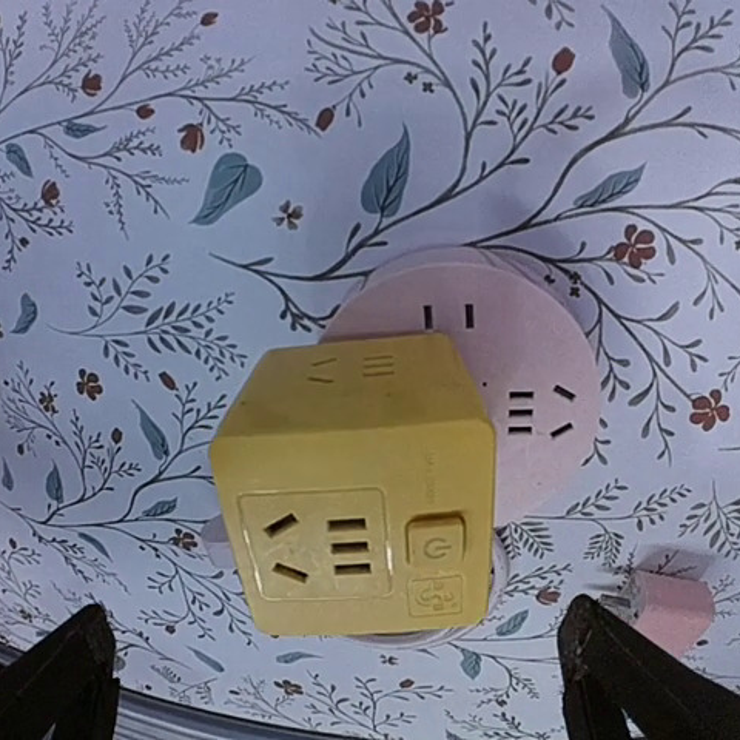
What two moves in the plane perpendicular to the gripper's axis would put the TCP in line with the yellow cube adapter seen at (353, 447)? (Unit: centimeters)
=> 0.3 cm right; 2.9 cm up
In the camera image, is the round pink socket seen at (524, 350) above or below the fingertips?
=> above
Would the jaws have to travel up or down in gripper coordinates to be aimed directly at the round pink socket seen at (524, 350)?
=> up
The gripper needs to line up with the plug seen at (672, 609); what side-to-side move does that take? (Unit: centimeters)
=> 15.1 cm right
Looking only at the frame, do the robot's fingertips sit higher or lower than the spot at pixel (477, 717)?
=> higher
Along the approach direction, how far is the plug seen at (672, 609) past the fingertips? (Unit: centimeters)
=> 5.8 cm
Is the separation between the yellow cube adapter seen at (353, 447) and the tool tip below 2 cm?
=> no
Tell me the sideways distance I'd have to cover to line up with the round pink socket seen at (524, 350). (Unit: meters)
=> 0.059 m right
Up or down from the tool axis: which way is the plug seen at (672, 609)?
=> down
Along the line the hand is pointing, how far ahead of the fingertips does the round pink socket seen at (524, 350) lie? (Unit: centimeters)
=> 8.1 cm
